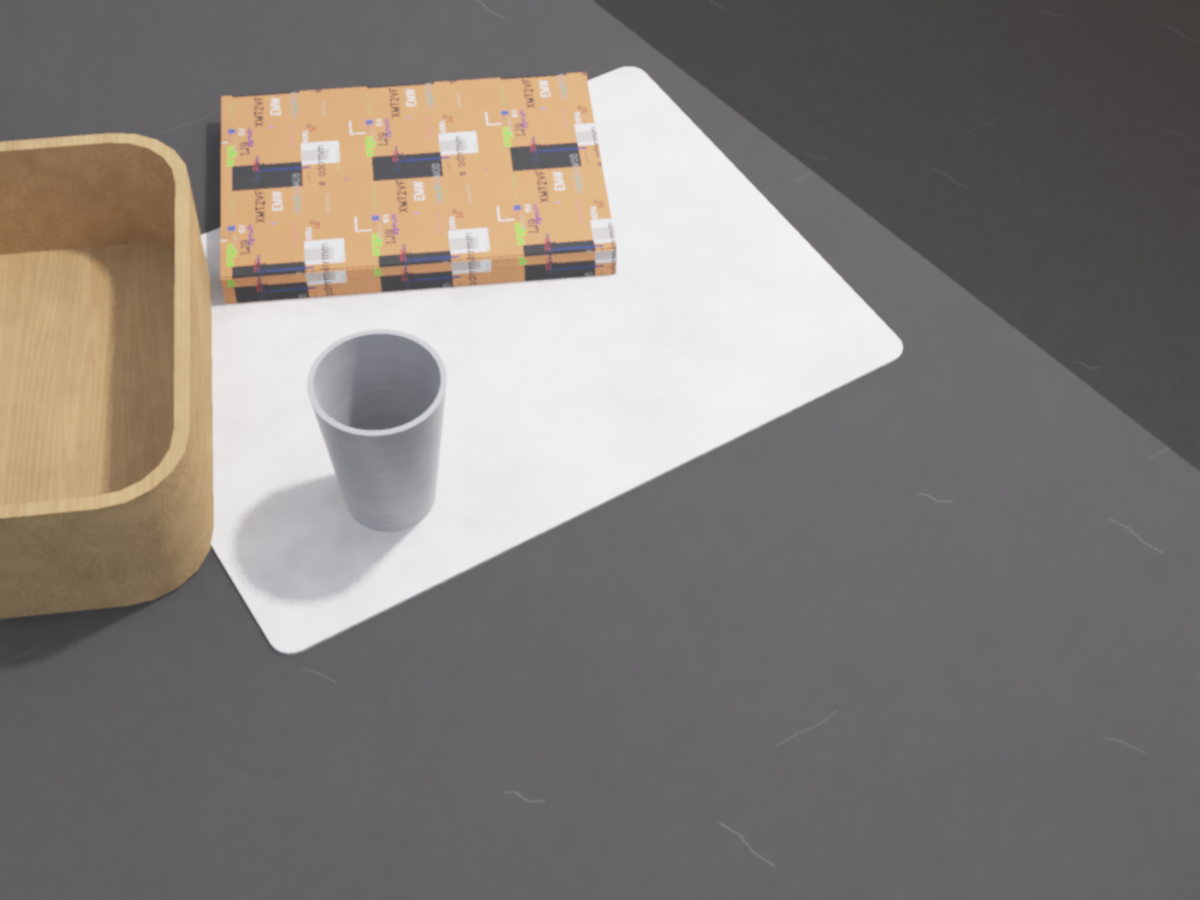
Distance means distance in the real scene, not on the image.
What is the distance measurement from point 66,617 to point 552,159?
0.399 meters

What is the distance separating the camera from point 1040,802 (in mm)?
889

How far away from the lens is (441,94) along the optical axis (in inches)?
45.64

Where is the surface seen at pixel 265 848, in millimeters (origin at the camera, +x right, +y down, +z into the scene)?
(-156, 186, 867)

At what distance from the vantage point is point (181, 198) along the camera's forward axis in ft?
3.319

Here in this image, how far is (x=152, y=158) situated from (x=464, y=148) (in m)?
0.191

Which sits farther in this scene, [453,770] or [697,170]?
[697,170]

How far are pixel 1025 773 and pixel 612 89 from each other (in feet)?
1.733

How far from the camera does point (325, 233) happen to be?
1.083 m

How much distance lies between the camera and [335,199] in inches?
43.31

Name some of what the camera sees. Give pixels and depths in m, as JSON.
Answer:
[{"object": "cup", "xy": [378, 399], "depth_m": 0.971}]

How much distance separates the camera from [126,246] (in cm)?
109.9

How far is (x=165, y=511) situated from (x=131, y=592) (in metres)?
0.057

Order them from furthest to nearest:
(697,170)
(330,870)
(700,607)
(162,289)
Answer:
1. (697,170)
2. (162,289)
3. (700,607)
4. (330,870)

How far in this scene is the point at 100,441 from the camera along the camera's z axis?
100.8cm

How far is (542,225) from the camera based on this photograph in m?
1.090

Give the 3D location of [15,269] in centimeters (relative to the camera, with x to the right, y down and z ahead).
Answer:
(-34.1, -10.5, 108.6)

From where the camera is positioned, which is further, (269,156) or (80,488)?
(269,156)
